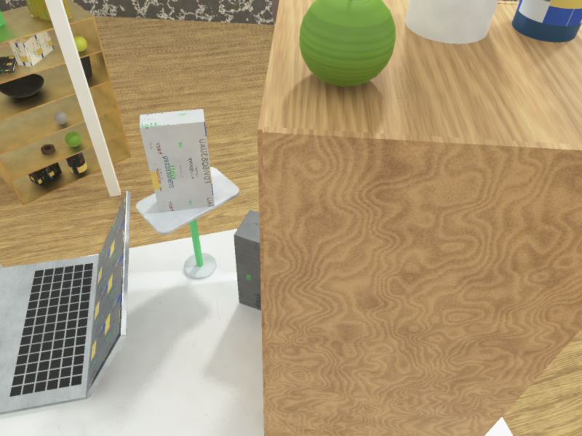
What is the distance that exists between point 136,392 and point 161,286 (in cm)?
21.9

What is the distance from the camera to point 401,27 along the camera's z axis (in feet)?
1.428

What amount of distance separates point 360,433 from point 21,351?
597mm

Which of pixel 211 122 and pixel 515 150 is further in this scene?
pixel 211 122

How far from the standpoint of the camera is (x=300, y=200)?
35.8cm

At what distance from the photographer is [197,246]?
3.054 ft

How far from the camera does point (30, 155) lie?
224.8cm

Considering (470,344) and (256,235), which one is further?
(256,235)

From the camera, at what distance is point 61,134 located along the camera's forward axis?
2366 mm

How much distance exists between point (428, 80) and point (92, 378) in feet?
2.251

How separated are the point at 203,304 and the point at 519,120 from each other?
71.7 centimetres

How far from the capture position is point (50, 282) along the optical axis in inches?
36.68

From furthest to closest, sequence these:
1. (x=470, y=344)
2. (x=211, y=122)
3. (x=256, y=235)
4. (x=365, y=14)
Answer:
(x=211, y=122)
(x=256, y=235)
(x=470, y=344)
(x=365, y=14)

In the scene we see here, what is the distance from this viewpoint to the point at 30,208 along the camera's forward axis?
2.214 metres

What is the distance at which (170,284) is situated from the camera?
3.127 ft

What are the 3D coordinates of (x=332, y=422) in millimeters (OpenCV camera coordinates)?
(58, 289, 665)

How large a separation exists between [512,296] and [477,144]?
0.609ft

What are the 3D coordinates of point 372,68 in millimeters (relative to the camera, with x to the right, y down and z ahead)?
(57, -105, 330)

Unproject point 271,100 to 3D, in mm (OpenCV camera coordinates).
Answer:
(-14, -85, 342)

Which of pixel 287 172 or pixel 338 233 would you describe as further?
pixel 338 233

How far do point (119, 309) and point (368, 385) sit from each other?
15.18 inches

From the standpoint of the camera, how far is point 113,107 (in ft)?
7.519

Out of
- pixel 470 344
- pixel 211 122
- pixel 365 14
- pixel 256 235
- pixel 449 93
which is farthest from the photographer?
pixel 211 122
